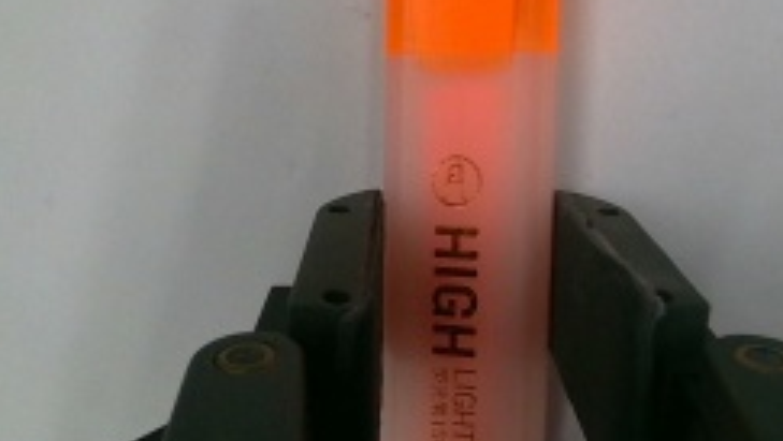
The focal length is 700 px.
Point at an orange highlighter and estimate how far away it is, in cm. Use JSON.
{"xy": [472, 43], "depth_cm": 8.1}
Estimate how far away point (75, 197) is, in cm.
12.8
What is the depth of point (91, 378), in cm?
13.4
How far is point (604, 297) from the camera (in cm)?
7.9
